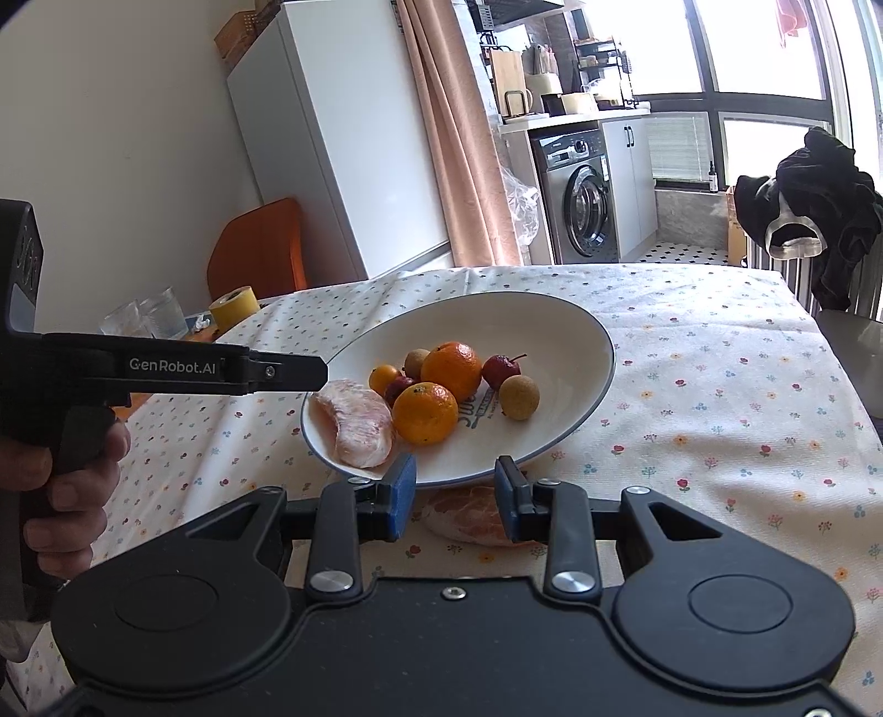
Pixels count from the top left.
[request] Please give distance of the washing machine at pixel <572, 162> from the small round brown fruit at pixel <519, 394>. Give it in millimetres.
[reply] 1696
[request] 40 mm of clearance, enough for the small round brown fruit at pixel <519, 394>? (yes/no)
[reply] Yes
[request] Tell me the distance from the viewpoint to the small round brown fruit at pixel <519, 394>. Give it in millimetres.
[reply] 246
